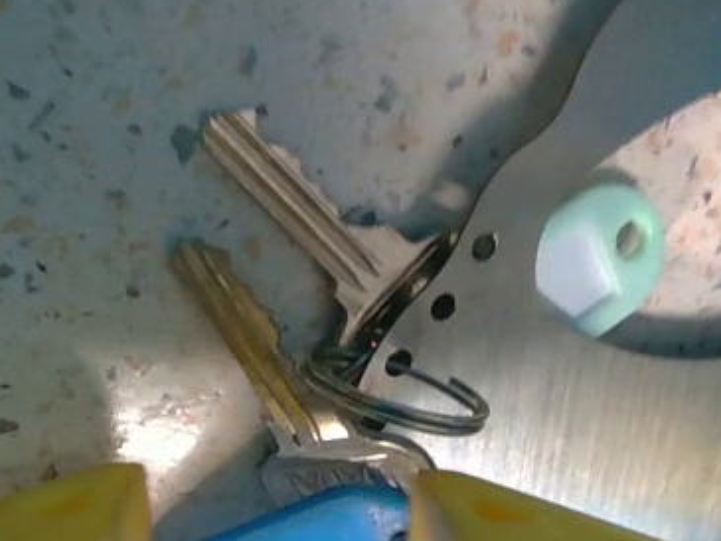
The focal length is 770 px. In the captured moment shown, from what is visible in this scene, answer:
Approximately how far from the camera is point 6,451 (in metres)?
0.089

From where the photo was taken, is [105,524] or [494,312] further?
[494,312]

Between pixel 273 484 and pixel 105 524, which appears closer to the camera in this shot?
pixel 105 524

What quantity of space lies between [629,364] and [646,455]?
2.4cm

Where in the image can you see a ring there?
[664, 405]

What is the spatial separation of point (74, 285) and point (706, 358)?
11.9 cm

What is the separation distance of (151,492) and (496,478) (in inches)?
2.30

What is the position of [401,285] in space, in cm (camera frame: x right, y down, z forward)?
(0.5, 0.2, 10.8)

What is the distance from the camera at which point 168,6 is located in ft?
0.262

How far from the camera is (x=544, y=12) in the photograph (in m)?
0.106

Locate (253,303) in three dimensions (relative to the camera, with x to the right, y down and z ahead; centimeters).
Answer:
(-1.4, 0.4, 9.7)

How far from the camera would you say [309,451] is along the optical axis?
0.345 ft

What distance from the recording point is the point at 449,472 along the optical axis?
90 millimetres

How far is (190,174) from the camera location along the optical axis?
8.8 cm

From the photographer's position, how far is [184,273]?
0.092 metres

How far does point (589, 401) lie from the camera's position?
0.452ft

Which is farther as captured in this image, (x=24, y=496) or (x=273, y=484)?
(x=273, y=484)
